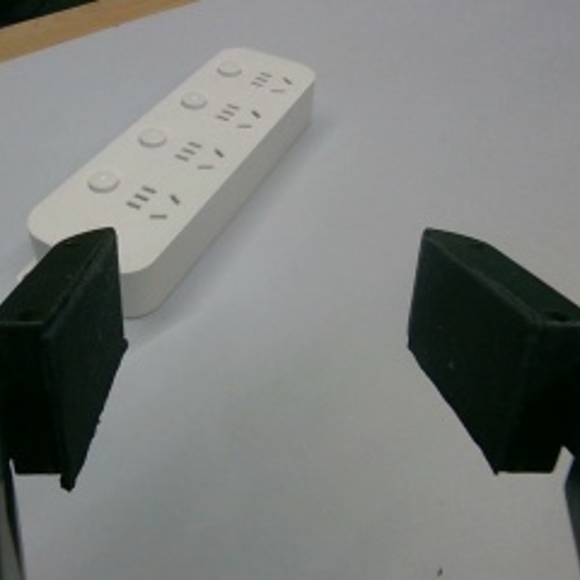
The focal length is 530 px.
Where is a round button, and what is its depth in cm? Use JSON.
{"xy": [105, 180], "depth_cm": 25.6}
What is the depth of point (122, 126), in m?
0.34
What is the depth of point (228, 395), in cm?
22.0
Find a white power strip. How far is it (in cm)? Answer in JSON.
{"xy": [163, 187], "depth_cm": 25.7}
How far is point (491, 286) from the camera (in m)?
0.08
